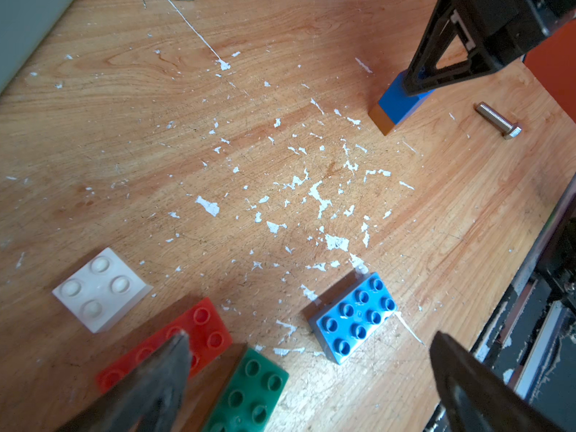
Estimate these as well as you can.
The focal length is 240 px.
If someone pokes the right side of the green brick at pixel (248, 399) from the camera's perspective, does it slide closer or farther with respect to the wide light blue brick at pixel (350, 319)?
1: closer 2: farther
2
Suppose the image is a map with north at the top. Is the green brick at pixel (248, 399) north of the wide light blue brick at pixel (350, 319)?
1: no 2: yes
1
If x runs from the photo's left edge rightward, is the wide light blue brick at pixel (350, 319)'s x minus the green brick at pixel (248, 399)'s x negative?
1: no 2: yes
1
